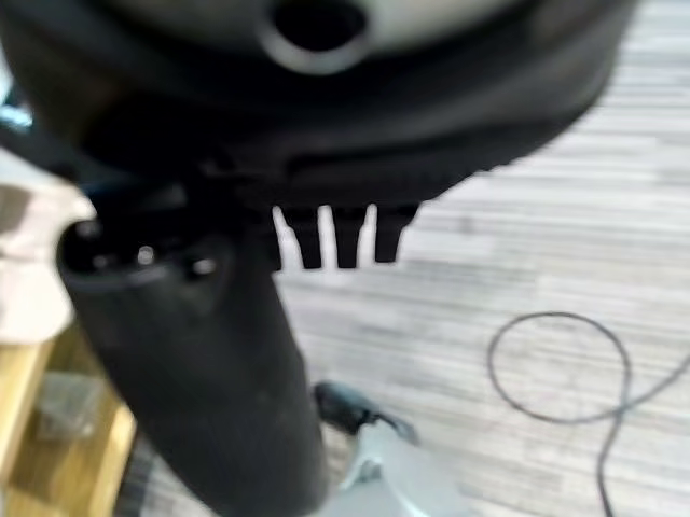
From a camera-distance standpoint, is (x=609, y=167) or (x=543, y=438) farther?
(x=609, y=167)

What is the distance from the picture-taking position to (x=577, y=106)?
5.2 centimetres

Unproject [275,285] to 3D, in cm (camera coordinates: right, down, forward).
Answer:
(-1.8, 0.4, 8.4)

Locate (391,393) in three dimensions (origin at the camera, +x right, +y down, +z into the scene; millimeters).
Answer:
(75, 187, 491)

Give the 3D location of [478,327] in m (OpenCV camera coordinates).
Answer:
(0.203, 0.086, 0.484)

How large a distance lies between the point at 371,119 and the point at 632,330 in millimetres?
554

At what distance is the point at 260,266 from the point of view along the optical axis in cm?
7.8

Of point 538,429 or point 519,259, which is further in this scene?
point 519,259

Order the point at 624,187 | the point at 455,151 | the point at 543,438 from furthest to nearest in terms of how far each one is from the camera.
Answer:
1. the point at 624,187
2. the point at 543,438
3. the point at 455,151

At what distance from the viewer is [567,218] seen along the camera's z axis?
0.49 metres

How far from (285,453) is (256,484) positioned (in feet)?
0.04

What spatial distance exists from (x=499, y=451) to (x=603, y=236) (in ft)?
1.13

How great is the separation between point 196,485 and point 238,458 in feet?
0.05

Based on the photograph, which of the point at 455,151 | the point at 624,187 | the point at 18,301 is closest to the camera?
the point at 455,151

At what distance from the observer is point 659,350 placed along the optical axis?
16.38 inches

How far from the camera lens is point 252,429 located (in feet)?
0.27

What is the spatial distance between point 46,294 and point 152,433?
39.4cm

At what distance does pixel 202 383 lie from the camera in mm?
72

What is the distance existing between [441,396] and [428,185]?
474 mm

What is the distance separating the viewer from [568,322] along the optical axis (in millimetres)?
457

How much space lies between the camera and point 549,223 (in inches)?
19.51

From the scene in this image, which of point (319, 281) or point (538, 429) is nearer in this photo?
point (538, 429)

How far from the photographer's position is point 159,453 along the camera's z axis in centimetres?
8.6
